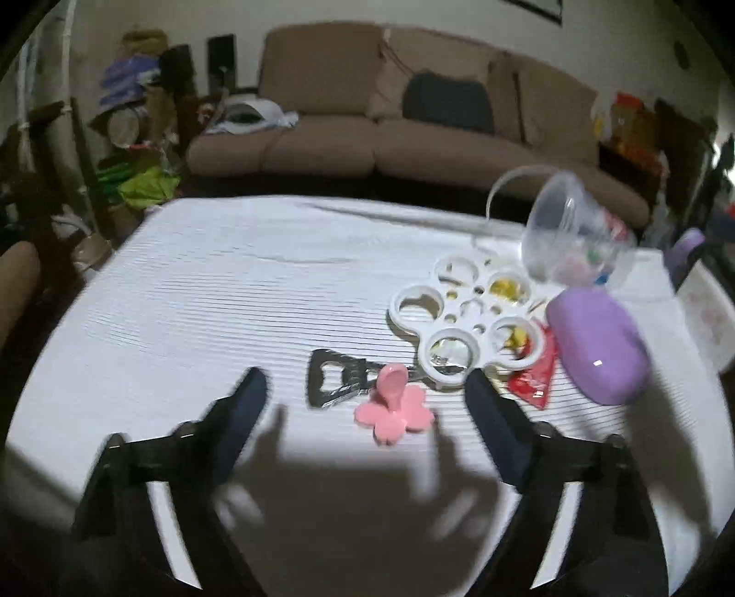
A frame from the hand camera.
Is distance camera to the glossy pink flower clip located at <394, 411> smaller than 3 inches?
Answer: No
Say the depth of the point at <511, 475>.
Answer: 2.5 inches
What's the distance from my viewpoint to the point at <405, 116>?
Answer: 37.9 inches
Find the real distance, not the image one, between the glossy pink flower clip located at <394, 411> and the point at <345, 497>.
Answer: 2.2 inches
Say whether the point at <443, 378> is located less than 4.2 inches from the camera that shot this.
Answer: No
Check the photo: how much farther is the point at <543, 141> than the point at <345, 497>?
Answer: 34.7 inches
The point at <578, 354> — depth?
Answer: 6.5 inches
